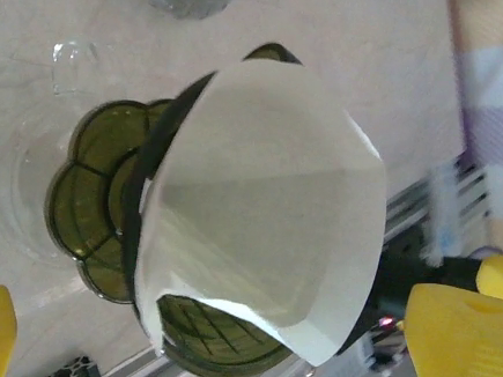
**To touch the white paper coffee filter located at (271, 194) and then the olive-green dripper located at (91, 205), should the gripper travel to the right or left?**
Left

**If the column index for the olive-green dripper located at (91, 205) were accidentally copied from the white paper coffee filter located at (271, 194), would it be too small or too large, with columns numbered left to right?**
Too large

